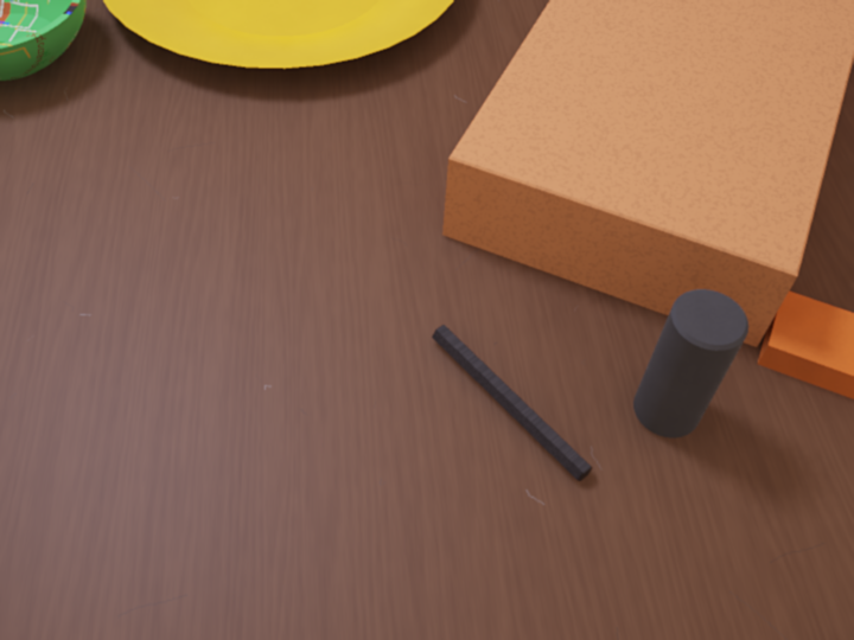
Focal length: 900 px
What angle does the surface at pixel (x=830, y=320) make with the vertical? 90 degrees
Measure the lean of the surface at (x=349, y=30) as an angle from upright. 69 degrees
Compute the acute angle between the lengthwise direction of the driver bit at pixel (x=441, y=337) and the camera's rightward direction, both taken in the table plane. 50 degrees
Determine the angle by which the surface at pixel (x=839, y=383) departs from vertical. 0 degrees
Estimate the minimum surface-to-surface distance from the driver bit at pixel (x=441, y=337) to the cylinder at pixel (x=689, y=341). 3 cm
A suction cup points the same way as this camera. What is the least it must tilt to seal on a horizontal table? 37 degrees
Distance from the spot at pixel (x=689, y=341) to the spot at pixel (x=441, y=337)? 9 cm
